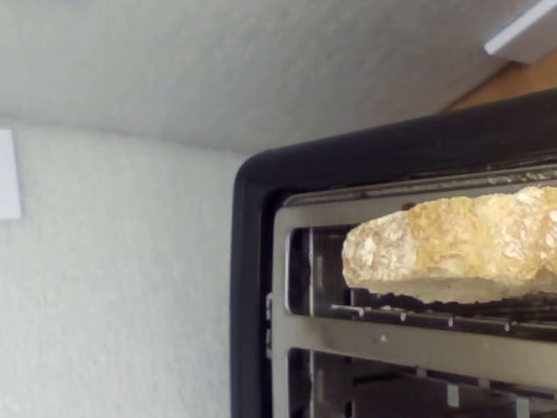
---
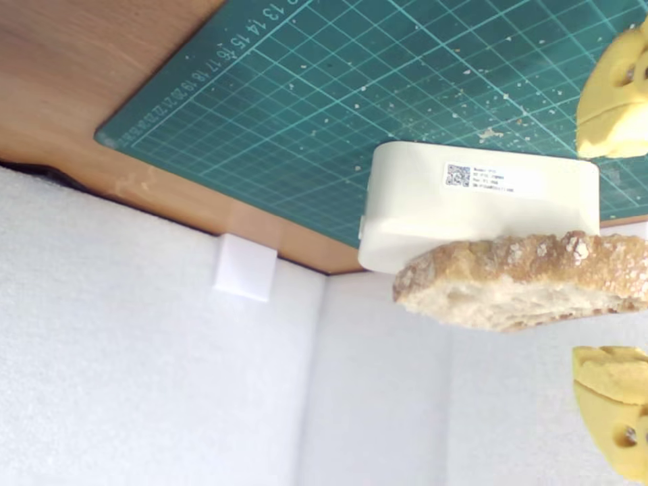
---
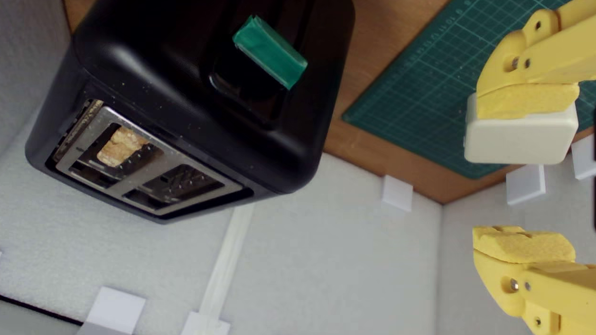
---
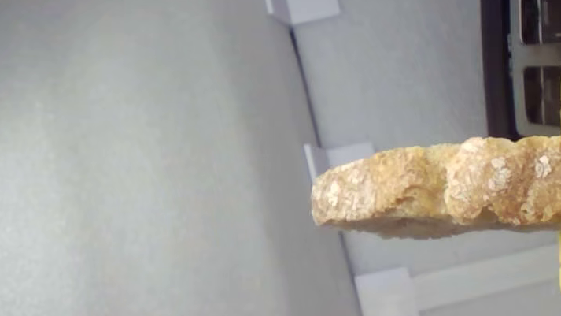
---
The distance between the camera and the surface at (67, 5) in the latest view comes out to 494 millimetres.
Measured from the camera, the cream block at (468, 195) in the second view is 329 millimetres away.
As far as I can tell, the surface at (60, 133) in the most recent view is 448 millimetres from the camera.
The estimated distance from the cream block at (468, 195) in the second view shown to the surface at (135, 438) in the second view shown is 433 millimetres.
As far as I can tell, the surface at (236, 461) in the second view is 602 millimetres from the camera.
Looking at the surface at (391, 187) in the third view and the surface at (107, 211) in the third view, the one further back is the surface at (391, 187) in the third view.
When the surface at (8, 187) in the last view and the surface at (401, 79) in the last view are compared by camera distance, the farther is the surface at (401, 79) in the last view.
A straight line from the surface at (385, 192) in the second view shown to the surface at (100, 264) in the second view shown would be 349 millimetres long.
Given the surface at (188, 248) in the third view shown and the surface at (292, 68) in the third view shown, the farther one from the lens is the surface at (188, 248) in the third view shown.
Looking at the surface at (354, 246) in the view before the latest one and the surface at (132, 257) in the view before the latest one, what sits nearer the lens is the surface at (132, 257) in the view before the latest one.
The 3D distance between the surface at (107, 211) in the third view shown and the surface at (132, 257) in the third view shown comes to 96 millimetres.
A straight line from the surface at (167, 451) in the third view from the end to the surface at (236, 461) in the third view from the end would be 91 millimetres long.
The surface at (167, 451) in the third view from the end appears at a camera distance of 550 millimetres.
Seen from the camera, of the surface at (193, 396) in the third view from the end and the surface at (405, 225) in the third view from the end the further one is the surface at (193, 396) in the third view from the end.
